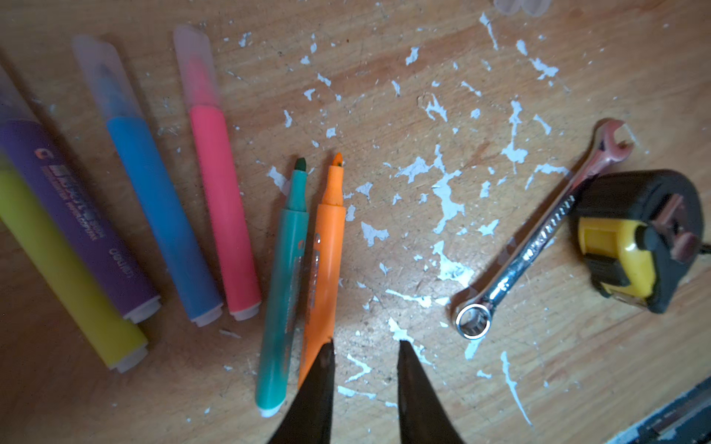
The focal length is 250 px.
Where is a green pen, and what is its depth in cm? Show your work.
Pixel: (284, 293)
Opposite edges: (270, 285), (299, 289)
Apparent size = √((299 − 270)² + (289 − 285)²) = 29 px
Actual size ≈ 1.5 cm
Distance from the camera = focal length × actual size / apparent size = 250 × 1.5 / 29 = 12.9 cm
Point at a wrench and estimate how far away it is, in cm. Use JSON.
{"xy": [539, 230], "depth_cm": 15.2}
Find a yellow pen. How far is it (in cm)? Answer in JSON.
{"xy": [73, 276], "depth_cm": 11.2}
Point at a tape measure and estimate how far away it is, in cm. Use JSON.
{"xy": [639, 237], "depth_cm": 13.0}
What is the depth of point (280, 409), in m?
0.139
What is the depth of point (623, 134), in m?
0.169
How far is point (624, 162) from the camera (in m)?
0.169
